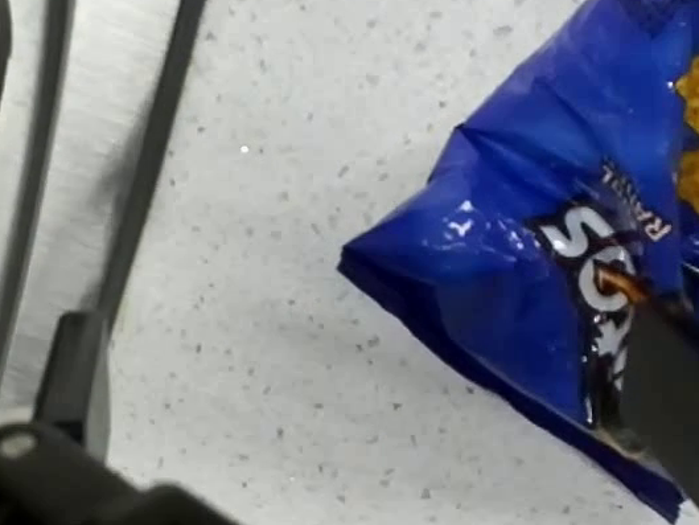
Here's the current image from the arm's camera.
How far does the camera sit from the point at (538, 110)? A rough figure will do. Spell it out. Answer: Twenty-four centimetres
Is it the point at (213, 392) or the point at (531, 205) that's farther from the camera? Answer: The point at (213, 392)
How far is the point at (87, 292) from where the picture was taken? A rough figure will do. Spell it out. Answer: Twenty-eight centimetres
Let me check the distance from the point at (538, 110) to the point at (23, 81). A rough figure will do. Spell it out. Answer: Fourteen centimetres
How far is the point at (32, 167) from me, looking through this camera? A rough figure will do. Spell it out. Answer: Twenty-seven centimetres
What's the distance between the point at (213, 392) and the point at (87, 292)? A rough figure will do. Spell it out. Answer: Five centimetres
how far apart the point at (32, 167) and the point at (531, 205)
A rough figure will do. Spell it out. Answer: Fourteen centimetres
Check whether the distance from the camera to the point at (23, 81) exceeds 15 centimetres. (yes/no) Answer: Yes
